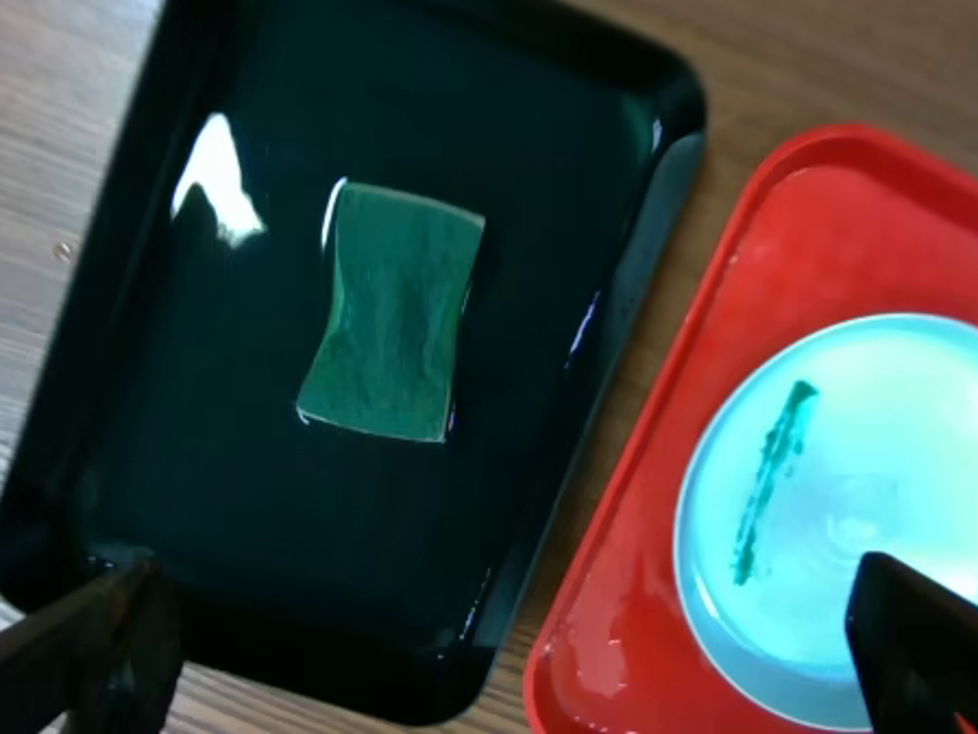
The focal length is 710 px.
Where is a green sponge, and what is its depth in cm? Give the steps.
Location: (375, 388)
Opposite edges: (366, 432), (410, 195)
Span in the image = sqrt((410 - 366)^2 + (432 - 195)^2) = 241 px
True span ≈ 8.8 cm
Depth = focal length * true span / span in the image = 710 * 8.8 / 241 = 25.9 cm
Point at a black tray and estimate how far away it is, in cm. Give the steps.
Location: (399, 77)
Opposite edges: (90, 234), (596, 403)
Span in the image = sqrt((596 - 90)^2 + (403 - 234)^2) = 533 px
True span ≈ 19.3 cm
Depth = focal length * true span / span in the image = 710 * 19.3 / 533 = 25.7 cm
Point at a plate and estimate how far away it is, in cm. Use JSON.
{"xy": [889, 447], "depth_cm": 31.3}
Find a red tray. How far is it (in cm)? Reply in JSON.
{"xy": [870, 234], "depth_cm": 30.2}
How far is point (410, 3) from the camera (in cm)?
27.0
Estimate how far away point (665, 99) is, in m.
0.27
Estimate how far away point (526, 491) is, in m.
0.30
